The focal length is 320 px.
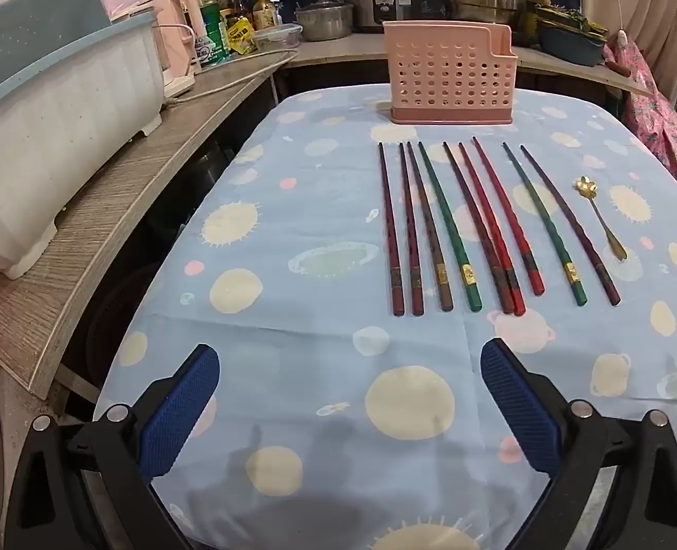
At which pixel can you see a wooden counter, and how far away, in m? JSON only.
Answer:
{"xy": [102, 224], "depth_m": 0.243}

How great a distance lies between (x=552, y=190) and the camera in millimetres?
277

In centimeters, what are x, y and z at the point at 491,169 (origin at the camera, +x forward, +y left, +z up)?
(30.8, -16.8, 11.4)

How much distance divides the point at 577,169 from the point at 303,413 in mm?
396

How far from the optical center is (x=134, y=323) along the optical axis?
24.9cm

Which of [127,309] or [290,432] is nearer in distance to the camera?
[290,432]

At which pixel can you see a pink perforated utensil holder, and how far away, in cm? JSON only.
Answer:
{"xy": [448, 73], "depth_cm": 34.2}

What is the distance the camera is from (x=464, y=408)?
173 mm

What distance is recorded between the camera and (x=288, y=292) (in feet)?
0.82

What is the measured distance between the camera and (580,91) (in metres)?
0.63

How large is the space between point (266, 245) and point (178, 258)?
0.10m

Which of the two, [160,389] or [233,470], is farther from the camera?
[233,470]

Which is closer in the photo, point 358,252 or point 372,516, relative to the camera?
point 372,516

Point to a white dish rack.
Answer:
(34, 146)

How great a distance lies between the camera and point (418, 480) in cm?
14.9

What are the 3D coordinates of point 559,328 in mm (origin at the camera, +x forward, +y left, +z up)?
(190, -159, -42)

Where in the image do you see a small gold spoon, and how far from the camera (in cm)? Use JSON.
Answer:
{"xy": [602, 219], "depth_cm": 24.3}

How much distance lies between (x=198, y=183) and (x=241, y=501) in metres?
0.58

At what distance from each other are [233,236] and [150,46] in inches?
12.43

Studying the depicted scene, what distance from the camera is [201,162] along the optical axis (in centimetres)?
56.6

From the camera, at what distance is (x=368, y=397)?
0.19 metres
